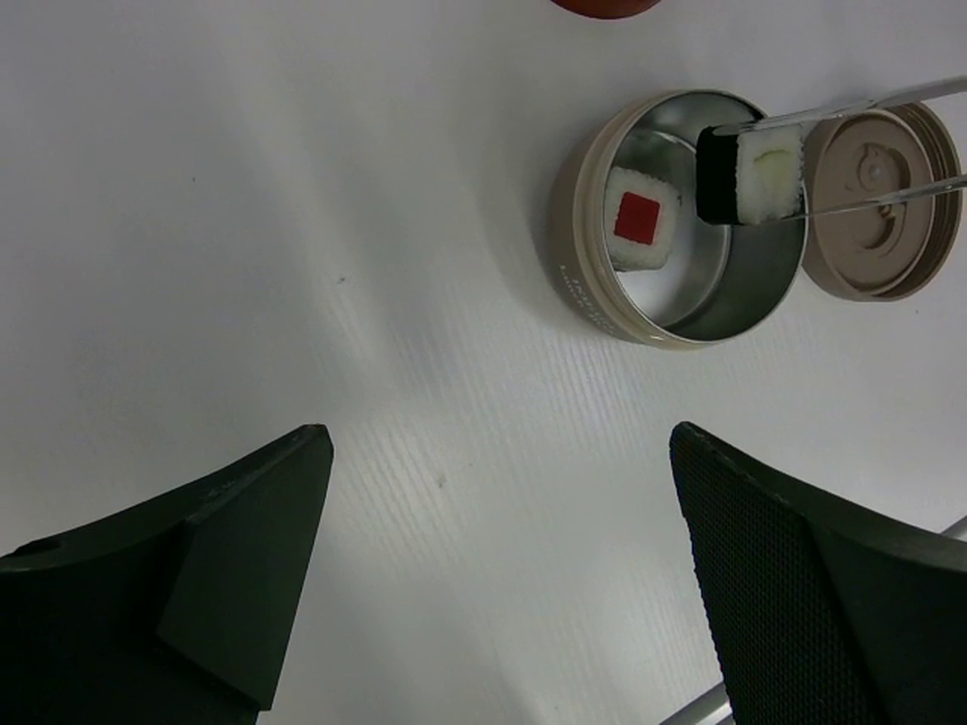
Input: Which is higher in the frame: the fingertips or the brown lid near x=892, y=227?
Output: The brown lid near x=892, y=227 is higher in the frame.
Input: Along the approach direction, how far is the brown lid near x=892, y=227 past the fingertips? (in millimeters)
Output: 208 mm from the fingertips.
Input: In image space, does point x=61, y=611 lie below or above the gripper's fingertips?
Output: Point x=61, y=611 appears below the gripper's fingertips in the photo.
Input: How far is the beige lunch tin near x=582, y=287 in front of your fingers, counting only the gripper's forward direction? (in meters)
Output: 0.116 m forward.
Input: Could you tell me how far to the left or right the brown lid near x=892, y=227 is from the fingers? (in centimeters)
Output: It comes to 23.7 cm right.
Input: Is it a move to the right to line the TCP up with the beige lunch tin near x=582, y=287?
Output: yes
